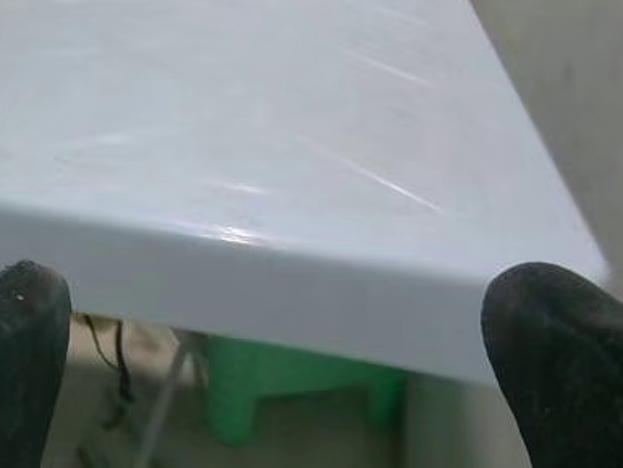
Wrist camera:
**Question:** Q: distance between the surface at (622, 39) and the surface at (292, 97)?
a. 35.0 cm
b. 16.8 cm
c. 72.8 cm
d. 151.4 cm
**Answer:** a. 35.0 cm

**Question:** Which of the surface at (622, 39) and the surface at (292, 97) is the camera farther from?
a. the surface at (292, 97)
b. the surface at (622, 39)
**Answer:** b. the surface at (622, 39)

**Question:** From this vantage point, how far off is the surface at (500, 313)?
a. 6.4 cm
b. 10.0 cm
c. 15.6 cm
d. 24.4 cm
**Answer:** b. 10.0 cm

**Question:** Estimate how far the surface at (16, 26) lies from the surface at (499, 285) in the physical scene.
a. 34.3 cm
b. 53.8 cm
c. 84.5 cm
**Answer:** a. 34.3 cm

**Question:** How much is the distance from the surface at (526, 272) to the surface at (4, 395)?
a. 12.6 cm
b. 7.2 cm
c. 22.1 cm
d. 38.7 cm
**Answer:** b. 7.2 cm

